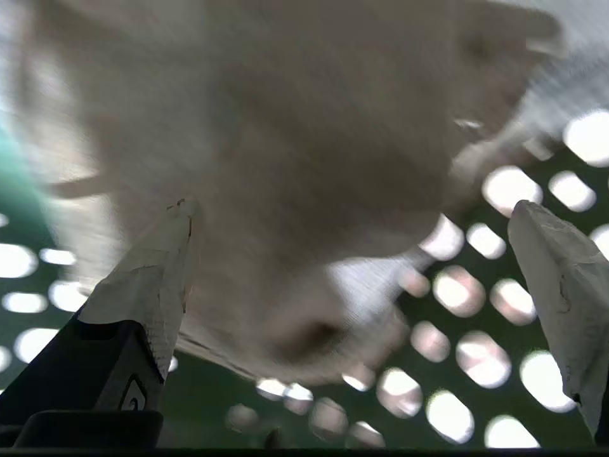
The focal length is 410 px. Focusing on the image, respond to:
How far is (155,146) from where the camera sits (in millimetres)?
166

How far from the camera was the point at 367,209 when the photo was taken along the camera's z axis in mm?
170

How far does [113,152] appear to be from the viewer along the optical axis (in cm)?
16.9

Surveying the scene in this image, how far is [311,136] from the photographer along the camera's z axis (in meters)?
0.163

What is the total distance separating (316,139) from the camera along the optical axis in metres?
0.163

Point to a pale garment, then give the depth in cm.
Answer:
(298, 158), 16.7 cm

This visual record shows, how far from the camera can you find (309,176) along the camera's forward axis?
0.167 meters

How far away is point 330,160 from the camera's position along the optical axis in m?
0.166
